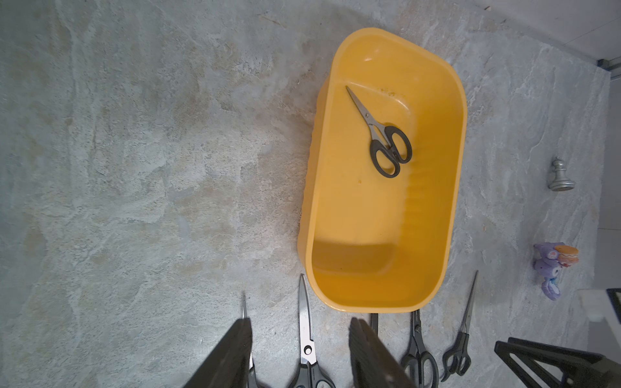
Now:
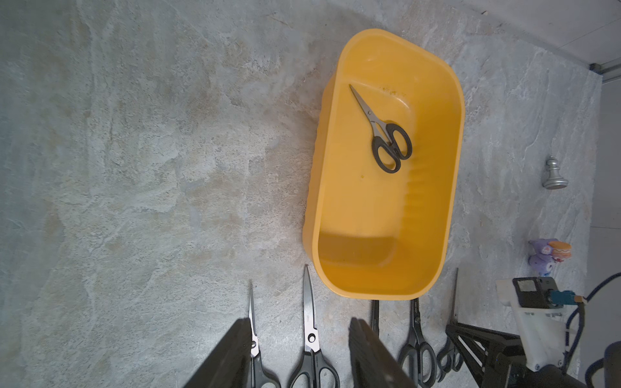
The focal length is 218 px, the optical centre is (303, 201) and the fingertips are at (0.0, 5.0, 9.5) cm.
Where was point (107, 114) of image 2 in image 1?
[90, 121]
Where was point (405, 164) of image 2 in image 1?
[404, 168]
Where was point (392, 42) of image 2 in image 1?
[390, 41]
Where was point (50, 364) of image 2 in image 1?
[33, 383]
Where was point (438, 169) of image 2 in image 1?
[439, 174]
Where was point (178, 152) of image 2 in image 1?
[165, 160]
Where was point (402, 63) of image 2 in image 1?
[401, 63]
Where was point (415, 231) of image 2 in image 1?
[415, 238]
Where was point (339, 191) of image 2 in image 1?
[336, 197]
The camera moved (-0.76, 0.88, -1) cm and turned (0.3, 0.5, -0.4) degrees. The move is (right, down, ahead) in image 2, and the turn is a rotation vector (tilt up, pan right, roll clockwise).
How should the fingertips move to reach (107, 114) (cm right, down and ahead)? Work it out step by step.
Same point in image 1: (90, 121)
Lens distortion: small
Corrected for the turn = (90, 121) rotated by (-0.3, -0.5, 0.4) degrees = (87, 120)
Disparity in x = 87 − 107 = -20 px
Pixels from centre = 87 − 303 = -216 px
Depth = (focal length × move right − pixels from centre × move ahead) / disparity = (218 × (-0.76) − (-216) × (-1)) / (-20) = (-165.68 − 216) / (-20) = -381.68 / (-20) = 19.1 cm
Right of the camera ≈ -17.2 cm
Down from the camera ≈ -7.2 cm
From the fingertips = (right, down, depth) − fingertips = (-17.2, -7.2, 19.1) − (0.0, 5.0, 9.5) = (-17.2, -12.2, 9.6) cm
Between the fingers? no
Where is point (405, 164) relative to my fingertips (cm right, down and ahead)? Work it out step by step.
Same point in image 1: (404, 168)
Lens distortion: small
Corrected for the turn = (404, 168) rotated by (-0.3, -0.5, 0.4) degrees = (402, 170)
Disparity in y = 170 − 164 = 6 px, too small to triangulate
Depth ≈ 29.4 cm
Right of the camera ≈ 13.7 cm
Down from the camera ≈ -4.7 cm
From the fingertips = (right, down, depth) − fingertips = (13.7, -4.7, 29.4) − (0.0, 5.0, 9.5) = (13.7, -9.7, 19.9) cm
Between the fingers? no
